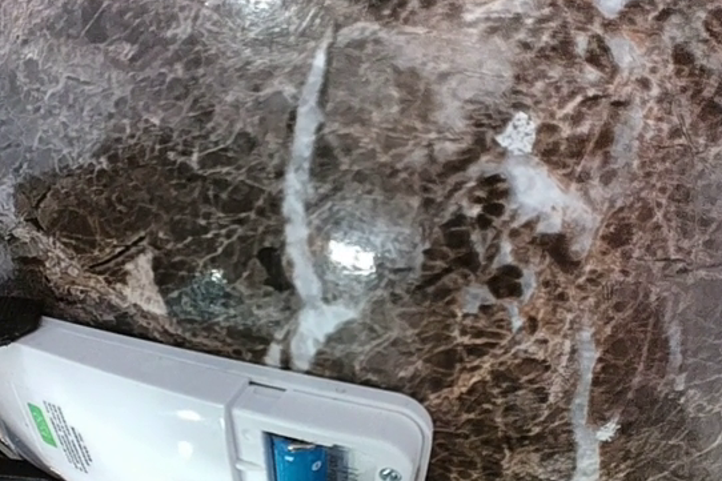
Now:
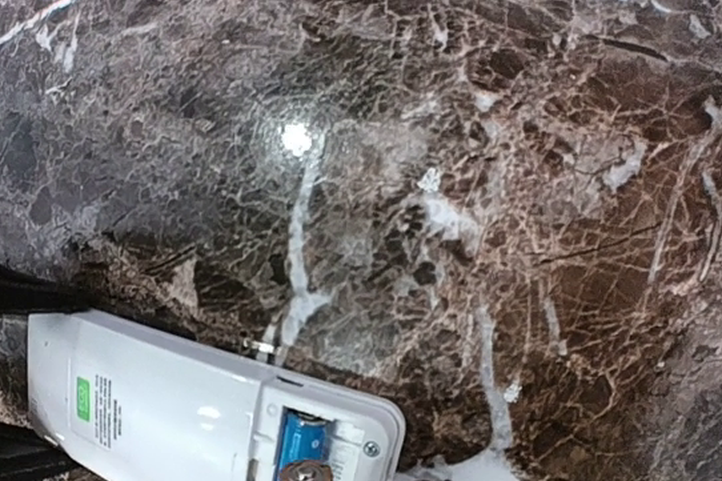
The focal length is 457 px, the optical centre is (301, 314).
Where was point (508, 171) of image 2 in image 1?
[645, 127]
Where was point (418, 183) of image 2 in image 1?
[499, 137]
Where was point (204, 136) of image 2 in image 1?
[125, 69]
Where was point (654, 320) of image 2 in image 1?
out of view
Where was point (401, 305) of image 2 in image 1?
[468, 325]
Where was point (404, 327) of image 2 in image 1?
[470, 353]
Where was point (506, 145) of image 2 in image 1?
[646, 83]
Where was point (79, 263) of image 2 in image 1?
[10, 257]
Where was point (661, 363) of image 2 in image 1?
out of view
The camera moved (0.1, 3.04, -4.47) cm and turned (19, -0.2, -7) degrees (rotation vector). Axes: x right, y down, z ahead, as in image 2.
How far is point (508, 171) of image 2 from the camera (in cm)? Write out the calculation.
In image 1: (645, 127)
Lens distortion: too large to triangulate
Depth ≈ 9.7 cm
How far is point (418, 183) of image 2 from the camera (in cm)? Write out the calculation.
In image 1: (499, 137)
Lens distortion: too large to triangulate
Depth ≈ 10.6 cm
